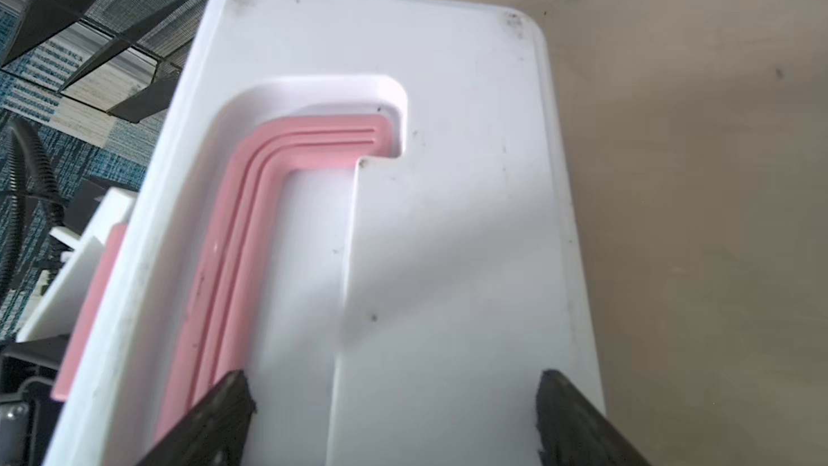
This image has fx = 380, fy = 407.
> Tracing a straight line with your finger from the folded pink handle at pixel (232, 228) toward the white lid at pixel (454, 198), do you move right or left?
right
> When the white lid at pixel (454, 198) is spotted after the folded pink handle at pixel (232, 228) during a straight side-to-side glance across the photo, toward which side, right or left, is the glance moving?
right
